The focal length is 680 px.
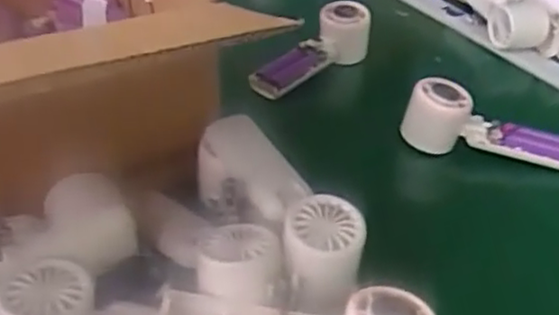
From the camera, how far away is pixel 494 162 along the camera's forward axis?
0.647m

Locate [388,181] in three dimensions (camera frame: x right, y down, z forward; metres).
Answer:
(0.107, 0.024, 0.668)

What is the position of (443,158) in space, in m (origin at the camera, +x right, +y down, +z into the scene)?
(0.159, 0.001, 0.653)

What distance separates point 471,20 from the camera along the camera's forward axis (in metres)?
0.895

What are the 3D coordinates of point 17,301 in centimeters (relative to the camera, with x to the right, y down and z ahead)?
(-15.1, 8.3, 40.6)

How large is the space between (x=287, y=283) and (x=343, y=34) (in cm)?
38.1

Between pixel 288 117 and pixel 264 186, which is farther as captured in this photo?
pixel 288 117

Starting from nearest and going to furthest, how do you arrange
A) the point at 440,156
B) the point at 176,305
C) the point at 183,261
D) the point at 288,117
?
the point at 176,305, the point at 183,261, the point at 440,156, the point at 288,117

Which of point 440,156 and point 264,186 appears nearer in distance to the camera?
point 264,186

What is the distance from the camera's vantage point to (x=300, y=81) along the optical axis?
0.723m

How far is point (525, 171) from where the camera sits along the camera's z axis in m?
0.647

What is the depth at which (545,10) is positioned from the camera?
817mm

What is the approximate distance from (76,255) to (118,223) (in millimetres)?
34

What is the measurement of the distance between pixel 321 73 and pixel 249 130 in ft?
0.740

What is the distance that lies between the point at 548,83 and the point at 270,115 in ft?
1.090

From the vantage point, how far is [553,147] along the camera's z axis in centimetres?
62.9

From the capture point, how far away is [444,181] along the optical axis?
65.8 centimetres

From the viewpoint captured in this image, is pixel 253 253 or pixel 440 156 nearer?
pixel 253 253

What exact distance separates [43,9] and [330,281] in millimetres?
356

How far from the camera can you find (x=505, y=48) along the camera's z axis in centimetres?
81.7

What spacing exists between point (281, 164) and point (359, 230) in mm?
89

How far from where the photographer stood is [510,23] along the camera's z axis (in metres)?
0.813

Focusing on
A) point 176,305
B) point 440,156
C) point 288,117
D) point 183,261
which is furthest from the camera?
point 288,117
